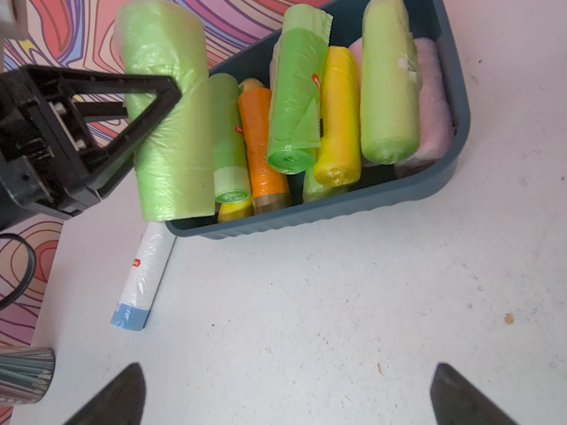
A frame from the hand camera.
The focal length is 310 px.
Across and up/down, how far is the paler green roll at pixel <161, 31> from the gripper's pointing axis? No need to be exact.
Left by 3 in, then up by 4 in

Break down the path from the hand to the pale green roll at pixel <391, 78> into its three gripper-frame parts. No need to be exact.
Right by 3 in, then up by 2 in, then forward by 9 in

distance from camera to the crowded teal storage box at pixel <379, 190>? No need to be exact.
10 in

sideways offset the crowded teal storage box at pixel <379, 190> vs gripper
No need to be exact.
Right by 3 in

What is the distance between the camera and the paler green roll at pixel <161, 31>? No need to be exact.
8 in

